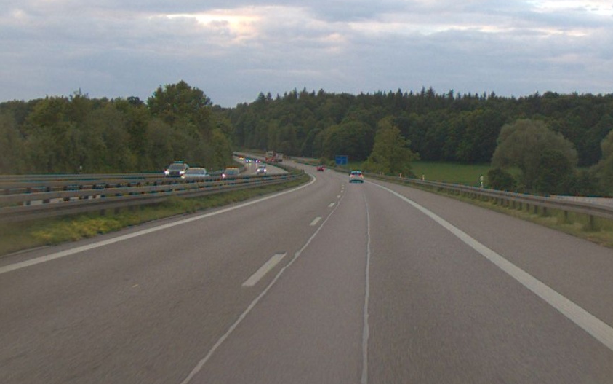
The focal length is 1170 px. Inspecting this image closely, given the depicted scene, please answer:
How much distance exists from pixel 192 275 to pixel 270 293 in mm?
2634

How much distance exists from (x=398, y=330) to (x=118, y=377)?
3.41 meters

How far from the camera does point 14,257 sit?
2079 centimetres

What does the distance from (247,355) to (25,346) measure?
2.06 metres

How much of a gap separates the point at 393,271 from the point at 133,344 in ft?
26.0

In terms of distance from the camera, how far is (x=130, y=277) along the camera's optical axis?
16798 millimetres

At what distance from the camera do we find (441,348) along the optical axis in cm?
1014

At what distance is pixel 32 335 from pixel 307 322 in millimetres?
2643

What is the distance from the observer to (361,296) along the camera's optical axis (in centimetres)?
1433

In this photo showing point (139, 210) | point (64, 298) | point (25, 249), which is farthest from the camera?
point (139, 210)

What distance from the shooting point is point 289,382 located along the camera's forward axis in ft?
28.2

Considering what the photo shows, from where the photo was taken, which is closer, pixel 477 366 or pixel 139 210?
pixel 477 366

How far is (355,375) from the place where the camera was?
8.84 m

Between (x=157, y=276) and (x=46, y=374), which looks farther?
(x=157, y=276)

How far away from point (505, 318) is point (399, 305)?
1.64 m

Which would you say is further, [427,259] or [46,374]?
[427,259]

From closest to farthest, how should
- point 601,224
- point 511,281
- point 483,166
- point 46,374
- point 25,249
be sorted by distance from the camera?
point 46,374 → point 511,281 → point 25,249 → point 601,224 → point 483,166

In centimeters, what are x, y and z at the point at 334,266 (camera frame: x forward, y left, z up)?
(1881, -46, -114)

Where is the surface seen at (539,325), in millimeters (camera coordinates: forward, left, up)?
(11770, -2353, -1287)

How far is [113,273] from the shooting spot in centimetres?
1745

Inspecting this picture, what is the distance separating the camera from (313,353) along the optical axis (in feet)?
32.3

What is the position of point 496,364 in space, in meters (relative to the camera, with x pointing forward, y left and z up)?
(9.26, -1.50, -1.31)

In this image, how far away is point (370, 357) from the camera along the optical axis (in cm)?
964
